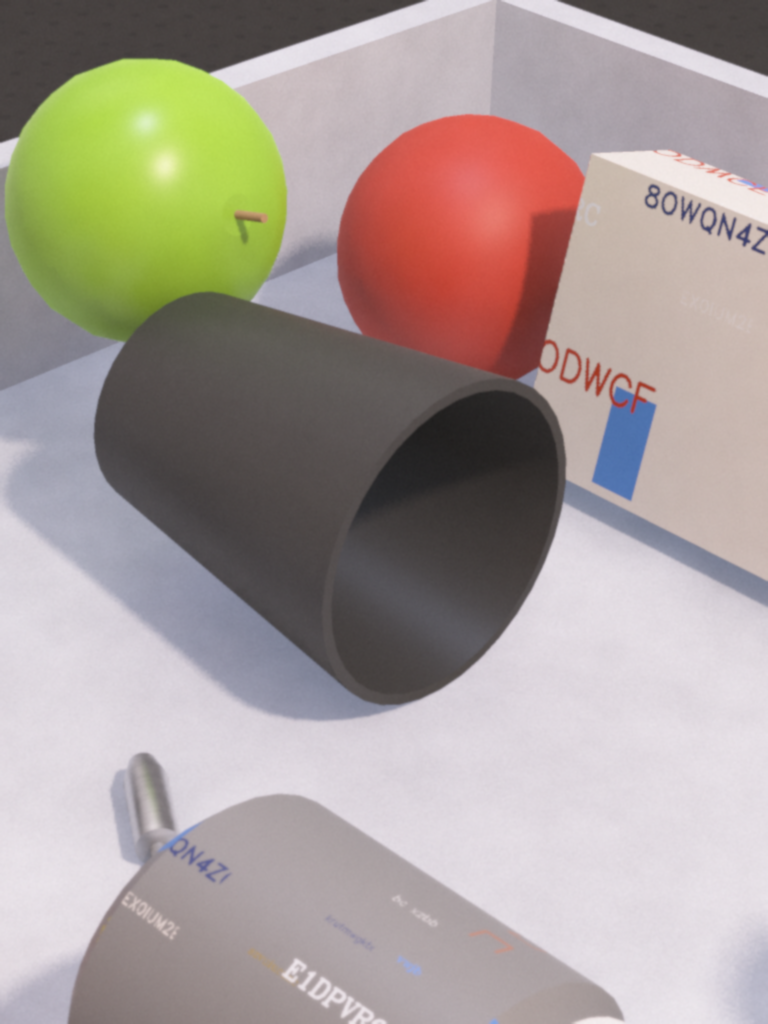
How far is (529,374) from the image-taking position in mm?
788

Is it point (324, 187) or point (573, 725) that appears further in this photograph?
point (324, 187)

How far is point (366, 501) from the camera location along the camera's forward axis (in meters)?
0.679

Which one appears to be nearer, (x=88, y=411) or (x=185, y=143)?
(x=185, y=143)

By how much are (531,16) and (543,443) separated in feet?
0.863

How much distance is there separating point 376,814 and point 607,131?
1.081 feet

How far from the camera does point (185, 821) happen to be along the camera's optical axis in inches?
23.43

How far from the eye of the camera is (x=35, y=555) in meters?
0.691

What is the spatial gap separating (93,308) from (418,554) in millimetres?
108

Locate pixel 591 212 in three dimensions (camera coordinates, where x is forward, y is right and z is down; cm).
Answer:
(69.8, 5.7, -8.3)

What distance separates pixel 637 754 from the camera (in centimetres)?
62.3

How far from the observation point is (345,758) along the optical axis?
0.618 metres

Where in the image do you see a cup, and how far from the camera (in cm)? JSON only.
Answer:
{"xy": [296, 462], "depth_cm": 60.1}

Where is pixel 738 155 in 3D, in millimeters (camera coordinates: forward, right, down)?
(814, 114, -115)

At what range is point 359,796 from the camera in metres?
0.605

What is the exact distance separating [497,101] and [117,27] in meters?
1.895

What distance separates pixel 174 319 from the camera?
0.652m

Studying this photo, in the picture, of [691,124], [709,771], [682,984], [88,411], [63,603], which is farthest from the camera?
[691,124]
